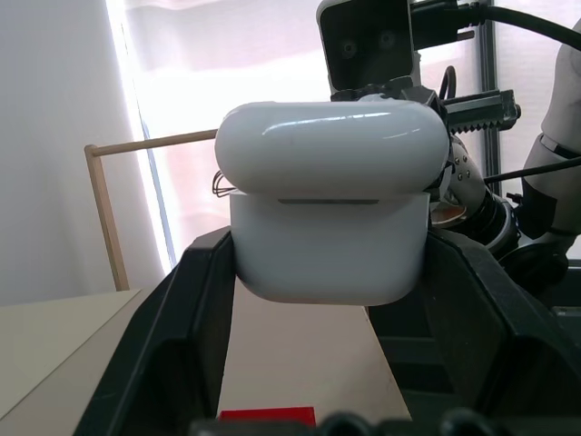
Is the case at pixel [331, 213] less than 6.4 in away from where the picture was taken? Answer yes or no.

Yes.

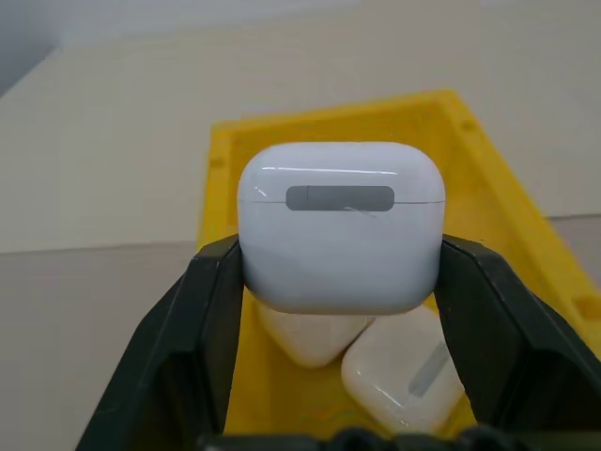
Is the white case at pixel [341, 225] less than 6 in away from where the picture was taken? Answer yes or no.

Yes.

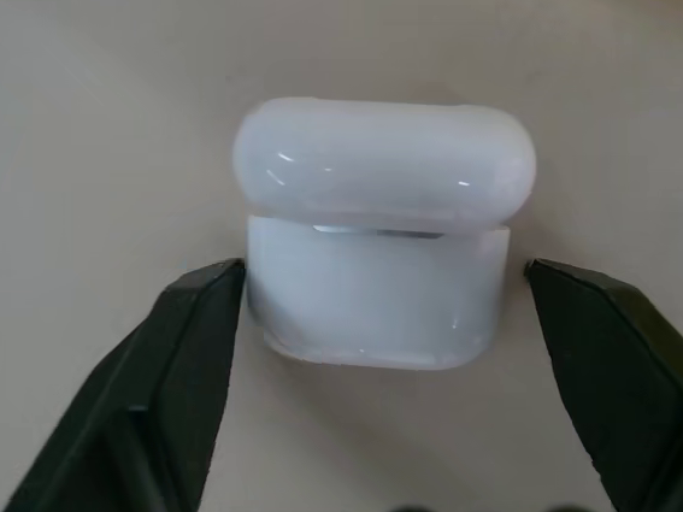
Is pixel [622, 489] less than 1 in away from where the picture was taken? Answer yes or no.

No.

